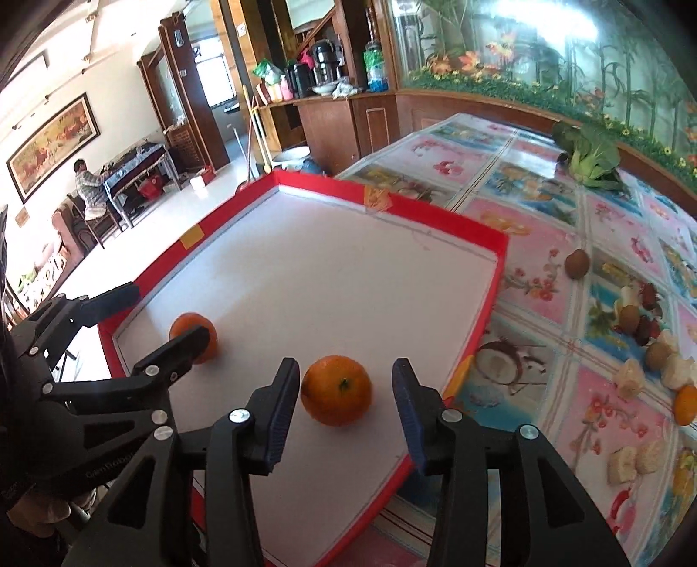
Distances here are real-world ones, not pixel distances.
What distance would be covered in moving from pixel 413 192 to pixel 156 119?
5.008 m

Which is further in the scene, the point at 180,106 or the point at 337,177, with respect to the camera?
the point at 180,106

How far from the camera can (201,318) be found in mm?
153

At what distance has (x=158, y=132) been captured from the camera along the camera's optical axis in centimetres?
306.3

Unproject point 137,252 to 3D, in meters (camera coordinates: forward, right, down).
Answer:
(1.948, -1.958, -0.397)

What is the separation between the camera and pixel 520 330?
0.150 m

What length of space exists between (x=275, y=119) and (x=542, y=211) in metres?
1.962

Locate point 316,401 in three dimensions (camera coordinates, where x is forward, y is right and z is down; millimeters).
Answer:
(115, -13, 48)

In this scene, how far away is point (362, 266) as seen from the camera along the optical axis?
0.200m

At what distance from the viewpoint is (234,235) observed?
0.251m

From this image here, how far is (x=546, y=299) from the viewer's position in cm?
16.1

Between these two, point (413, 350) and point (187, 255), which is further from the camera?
point (187, 255)

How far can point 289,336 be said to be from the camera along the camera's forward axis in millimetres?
167

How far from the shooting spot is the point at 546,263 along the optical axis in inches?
7.16

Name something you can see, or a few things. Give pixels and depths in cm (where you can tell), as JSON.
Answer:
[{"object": "leafy green vegetable", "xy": [587, 158]}, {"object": "flowered tablecloth", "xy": [544, 196], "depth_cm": 24.7}]

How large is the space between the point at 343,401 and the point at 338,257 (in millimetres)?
123

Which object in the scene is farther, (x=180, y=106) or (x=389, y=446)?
(x=180, y=106)

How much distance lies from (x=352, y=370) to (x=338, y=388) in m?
0.011
